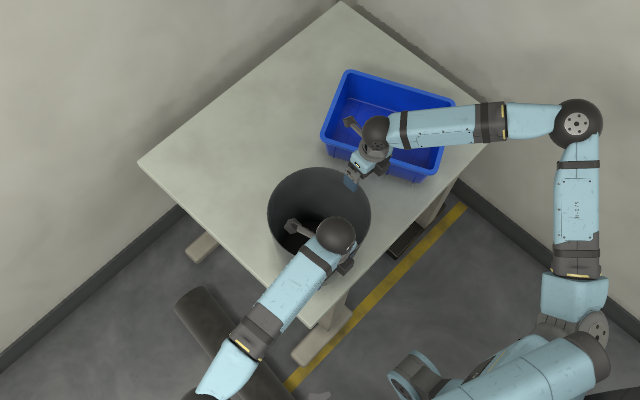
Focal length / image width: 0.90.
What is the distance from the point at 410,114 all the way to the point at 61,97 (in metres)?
0.921

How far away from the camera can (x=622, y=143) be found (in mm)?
1782

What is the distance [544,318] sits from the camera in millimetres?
1189

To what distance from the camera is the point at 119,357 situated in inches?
89.81

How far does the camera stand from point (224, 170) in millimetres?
1806

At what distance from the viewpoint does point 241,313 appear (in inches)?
93.64

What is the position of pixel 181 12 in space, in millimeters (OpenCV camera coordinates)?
(-397, -538, 1666)

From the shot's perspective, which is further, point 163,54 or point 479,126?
point 163,54

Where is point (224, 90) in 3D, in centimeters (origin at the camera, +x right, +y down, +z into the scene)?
(-35.0, -40.2, 213.0)

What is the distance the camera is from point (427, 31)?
6.779 ft

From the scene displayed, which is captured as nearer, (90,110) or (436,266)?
(90,110)

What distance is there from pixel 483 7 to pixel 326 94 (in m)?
0.563

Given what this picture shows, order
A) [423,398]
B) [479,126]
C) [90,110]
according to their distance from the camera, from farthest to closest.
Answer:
[423,398]
[90,110]
[479,126]

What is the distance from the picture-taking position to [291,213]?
165.5 centimetres

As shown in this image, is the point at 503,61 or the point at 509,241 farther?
the point at 509,241

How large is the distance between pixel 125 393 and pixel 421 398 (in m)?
1.147

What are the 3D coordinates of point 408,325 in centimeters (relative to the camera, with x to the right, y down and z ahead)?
(36.4, 51.7, 239.1)

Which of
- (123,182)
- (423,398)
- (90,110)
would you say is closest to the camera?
(90,110)

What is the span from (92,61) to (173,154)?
0.394 metres

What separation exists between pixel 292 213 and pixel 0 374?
1432mm

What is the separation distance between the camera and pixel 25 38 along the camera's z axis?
131.9 cm

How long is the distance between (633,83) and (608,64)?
0.279ft

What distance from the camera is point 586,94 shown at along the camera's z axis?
175.4cm
